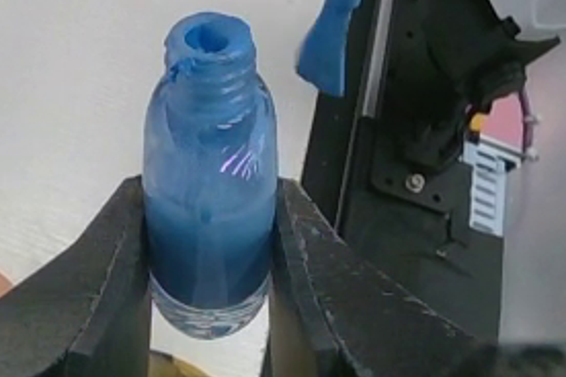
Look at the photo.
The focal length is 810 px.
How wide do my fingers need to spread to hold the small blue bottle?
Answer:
The small blue bottle: about 1.9 cm.
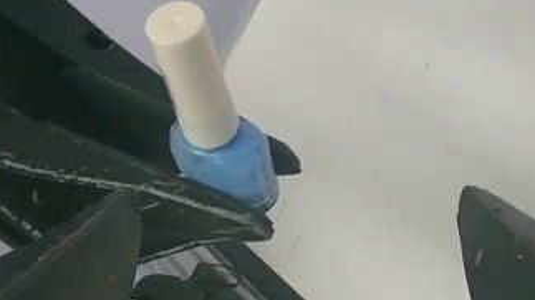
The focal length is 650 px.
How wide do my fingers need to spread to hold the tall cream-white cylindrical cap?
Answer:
The tall cream-white cylindrical cap: about 1.5 cm.
